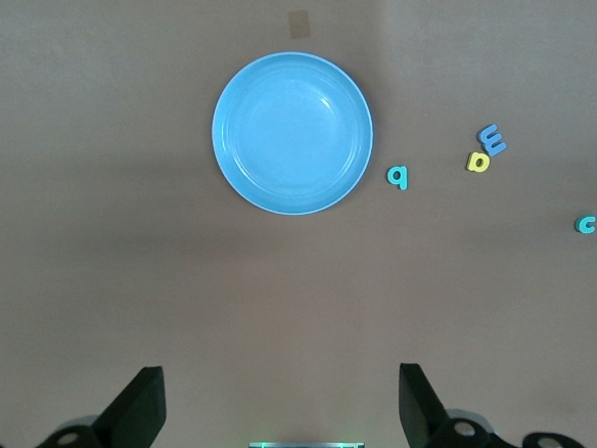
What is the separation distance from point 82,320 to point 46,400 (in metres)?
0.171

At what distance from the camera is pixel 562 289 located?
0.564 meters

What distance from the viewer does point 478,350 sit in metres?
0.598

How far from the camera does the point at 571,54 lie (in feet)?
1.535

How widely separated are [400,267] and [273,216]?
194mm

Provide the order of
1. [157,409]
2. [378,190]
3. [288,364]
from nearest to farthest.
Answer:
[157,409]
[378,190]
[288,364]

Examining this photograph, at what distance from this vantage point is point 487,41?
46.7 cm

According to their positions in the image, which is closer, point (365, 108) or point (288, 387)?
point (365, 108)

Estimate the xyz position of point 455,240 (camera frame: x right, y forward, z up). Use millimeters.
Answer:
(219, 547, -23)

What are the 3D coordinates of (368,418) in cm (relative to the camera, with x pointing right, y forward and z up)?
(11.5, 64.4, -31.9)

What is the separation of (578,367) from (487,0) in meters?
0.553

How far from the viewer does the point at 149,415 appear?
13.8 cm

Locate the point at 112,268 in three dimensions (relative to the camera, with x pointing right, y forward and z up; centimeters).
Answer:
(-26.7, 57.4, -6.4)

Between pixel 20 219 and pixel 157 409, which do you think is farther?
pixel 20 219

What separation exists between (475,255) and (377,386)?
10.11 inches

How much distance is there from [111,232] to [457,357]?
543mm

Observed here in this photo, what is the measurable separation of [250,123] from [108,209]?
0.231 metres

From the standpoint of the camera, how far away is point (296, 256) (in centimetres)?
56.0

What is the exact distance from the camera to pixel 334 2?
1.507ft

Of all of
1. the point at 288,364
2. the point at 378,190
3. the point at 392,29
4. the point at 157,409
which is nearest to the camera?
the point at 157,409

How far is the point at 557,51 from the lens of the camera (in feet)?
1.533

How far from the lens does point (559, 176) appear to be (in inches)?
20.24

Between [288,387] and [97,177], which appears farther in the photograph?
[288,387]
